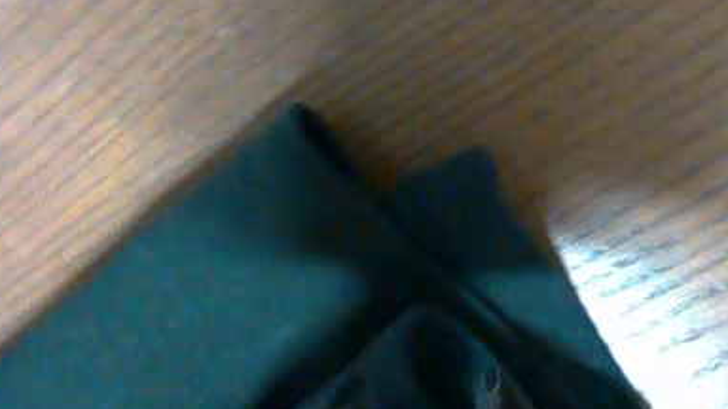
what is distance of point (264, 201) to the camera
Around 142 mm.
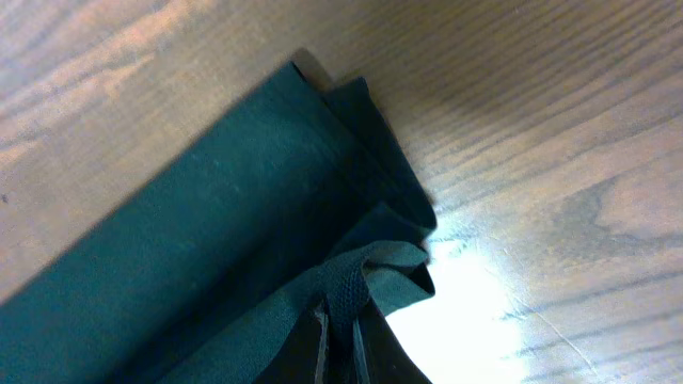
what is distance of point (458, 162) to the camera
Around 182 mm.
